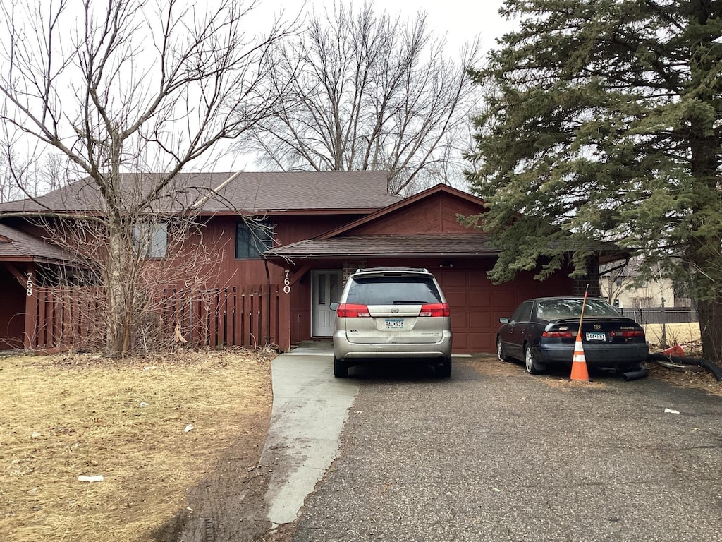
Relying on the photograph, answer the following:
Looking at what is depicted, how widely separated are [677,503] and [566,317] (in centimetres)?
541

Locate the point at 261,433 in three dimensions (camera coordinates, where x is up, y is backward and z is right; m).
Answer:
(-1.73, -5.52, -1.06)

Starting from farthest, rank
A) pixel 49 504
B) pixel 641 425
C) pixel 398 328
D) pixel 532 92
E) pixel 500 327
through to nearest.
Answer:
pixel 500 327 → pixel 532 92 → pixel 398 328 → pixel 641 425 → pixel 49 504

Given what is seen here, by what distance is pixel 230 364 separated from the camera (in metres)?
9.80

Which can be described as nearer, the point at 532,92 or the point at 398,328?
the point at 398,328

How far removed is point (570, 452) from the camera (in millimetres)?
4656

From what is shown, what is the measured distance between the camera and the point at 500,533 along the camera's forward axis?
3.12 m

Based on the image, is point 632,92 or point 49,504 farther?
point 632,92

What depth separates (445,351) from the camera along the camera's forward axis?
25.7ft

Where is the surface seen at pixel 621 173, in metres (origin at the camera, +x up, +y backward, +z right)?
(1.71, -9.12, 4.58)

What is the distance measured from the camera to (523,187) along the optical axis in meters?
9.83

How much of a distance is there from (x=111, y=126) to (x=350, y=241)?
6126 mm

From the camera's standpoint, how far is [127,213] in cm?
1010

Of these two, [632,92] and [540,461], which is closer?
[540,461]

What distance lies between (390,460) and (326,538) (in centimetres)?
146

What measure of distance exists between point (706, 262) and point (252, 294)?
9.31 metres

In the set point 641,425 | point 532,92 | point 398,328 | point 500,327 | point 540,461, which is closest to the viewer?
point 540,461

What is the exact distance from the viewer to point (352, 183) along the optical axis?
19078mm

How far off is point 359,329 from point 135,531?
4762 mm

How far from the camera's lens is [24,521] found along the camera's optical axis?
10.9ft

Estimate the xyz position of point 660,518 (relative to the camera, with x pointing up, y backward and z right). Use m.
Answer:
(-1.58, -3.32, 1.92)

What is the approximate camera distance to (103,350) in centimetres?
1031

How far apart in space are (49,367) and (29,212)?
13.9 feet
